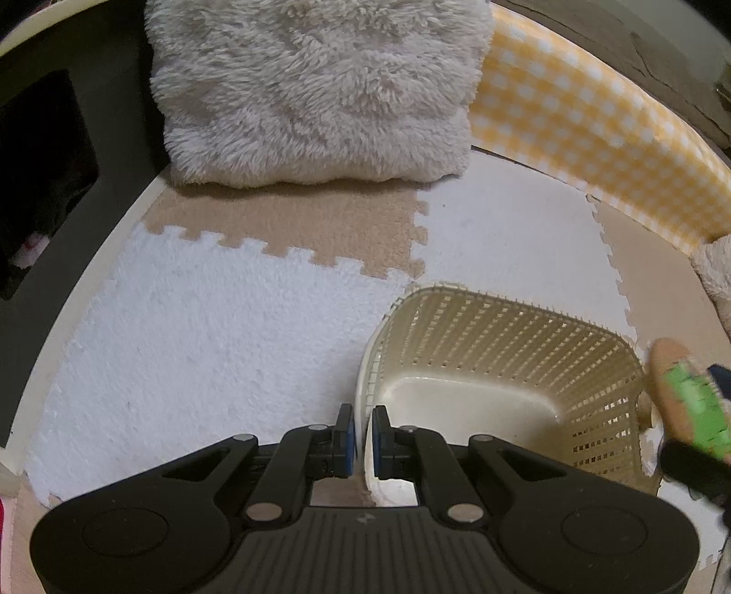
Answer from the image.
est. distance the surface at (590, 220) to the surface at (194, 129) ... 54 cm
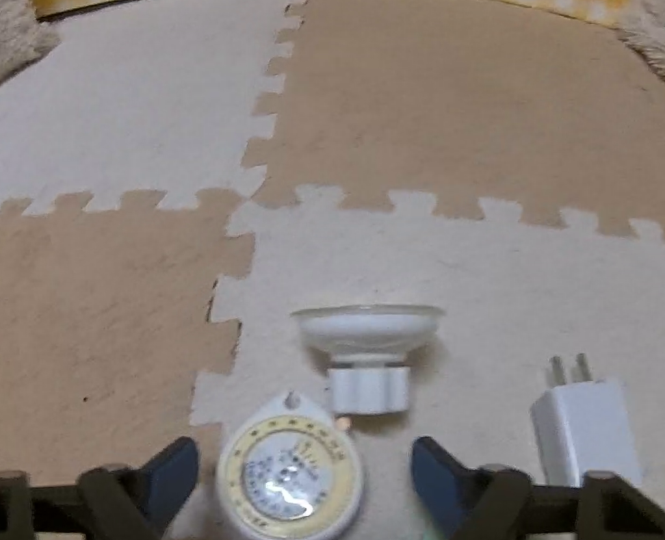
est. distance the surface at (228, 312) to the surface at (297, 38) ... 24 cm
